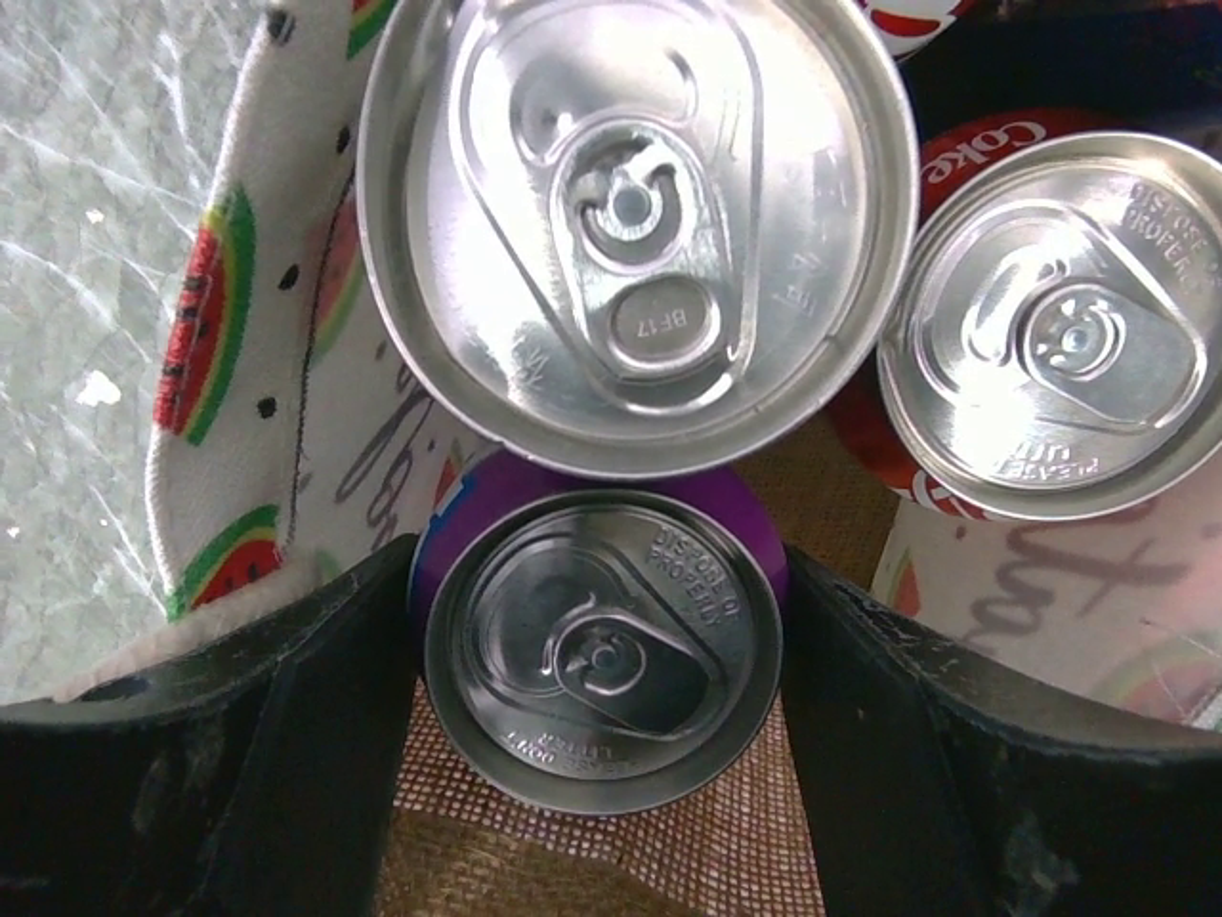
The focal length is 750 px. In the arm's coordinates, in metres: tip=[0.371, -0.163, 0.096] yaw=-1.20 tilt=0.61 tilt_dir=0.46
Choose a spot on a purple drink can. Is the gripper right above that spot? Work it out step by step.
Purple drink can: at (602, 652)
Going straight down, the gripper lands at: (615, 557)
Offset right in the image ≈ 0.001 m
Offset up in the image ≈ -0.001 m
Image right, in the arm's axes = (cos(yaw), sin(yaw)) = (cos(-1.20), sin(-1.20)) = (0.362, -0.932)
Image up, in the arm's axes = (-sin(yaw), cos(yaw)) = (0.932, 0.362)
Move = offset right × image right + offset up × image up = 0.001 × (0.362, -0.932) + (-0.001) × (0.932, 0.362) = (-0.001, -0.001) m
Goal = tip + move = (0.371, -0.163) + (-0.001, -0.001) = (0.370, -0.164) m
Length of the move = √((-0.001)² + (-0.001)²) = 0.001 m
Lined up (within 0.02 m)? 0.001 < 0.02, so yes
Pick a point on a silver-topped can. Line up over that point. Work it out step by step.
Silver-topped can: at (631, 213)
Going straight down, the gripper lands at: (615, 557)
Offset right in the image ≈ 0.006 m
Offset up in the image ≈ 0.061 m
Image right, in the arm's axes = (cos(yaw), sin(yaw)) = (cos(-1.20), sin(-1.20)) = (0.362, -0.932)
Image up, in the arm's axes = (-sin(yaw), cos(yaw)) = (0.932, 0.362)
Move = offset right × image right + offset up × image up = 0.006 × (0.362, -0.932) + 0.061 × (0.932, 0.362) = (0.059, 0.016) m
Goal = tip + move = (0.371, -0.163) + (0.059, 0.016) = (0.430, -0.147) m
Length of the move = √(0.059² + 0.016²) = 0.061 m
Lined up before moving (within 0.02 m)? 0.061 ≥ 0.02, so no
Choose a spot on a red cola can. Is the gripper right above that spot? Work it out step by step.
Red cola can: at (1051, 335)
Going straight down, the gripper lands at: (615, 557)
Offset right in the image ≈ 0.062 m
Offset up in the image ≈ 0.047 m
Image right, in the arm's axes = (cos(yaw), sin(yaw)) = (cos(-1.20), sin(-1.20)) = (0.362, -0.932)
Image up, in the arm's axes = (-sin(yaw), cos(yaw)) = (0.932, 0.362)
Move = offset right × image right + offset up × image up = 0.062 × (0.362, -0.932) + 0.047 × (0.932, 0.362) = (0.066, -0.041) m
Goal = tip + move = (0.371, -0.163) + (0.066, -0.041) = (0.437, -0.204) m
Length of the move = √(0.066² + (-0.041)²) = 0.078 m
Lined up (within 0.02 m)? 0.078 ≥ 0.02, so no
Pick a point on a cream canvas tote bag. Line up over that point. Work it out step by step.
Cream canvas tote bag: at (239, 383)
Going straight down, the gripper lands at: (615, 557)
Offset right in the image ≈ -0.043 m
Offset up in the image ≈ 0.042 m
Image right, in the arm's axes = (cos(yaw), sin(yaw)) = (cos(-1.20), sin(-1.20)) = (0.362, -0.932)
Image up, in the arm's axes = (-sin(yaw), cos(yaw)) = (0.932, 0.362)
Move = offset right × image right + offset up × image up = -0.043 × (0.362, -0.932) + 0.042 × (0.932, 0.362) = (0.024, 0.055) m
Goal = tip + move = (0.371, -0.163) + (0.024, 0.055) = (0.395, -0.108) m
Length of the move = √(0.024² + 0.055²) = 0.060 m
Lined up before moving (within 0.02 m)? 0.060 ≥ 0.02, so no
